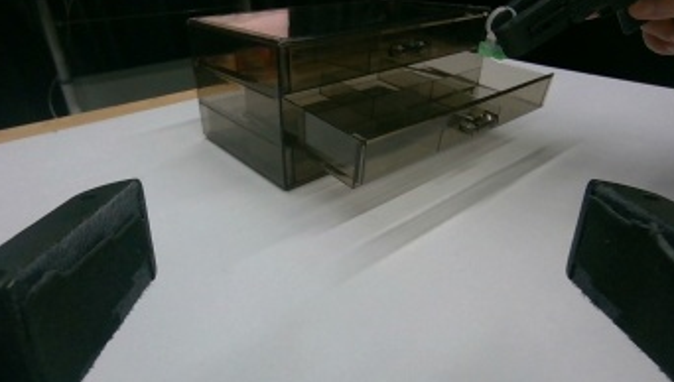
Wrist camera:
(1) Which is more close to camera, the point at (20, 199) or the point at (103, 65)? Tell me briefly.
Solution: The point at (20, 199) is the nearer one.
(2) Find the box and give the pixel. If it isn't there, say "n/a".
Solution: (337, 62)
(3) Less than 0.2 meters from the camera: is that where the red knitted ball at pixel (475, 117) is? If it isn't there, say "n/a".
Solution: n/a
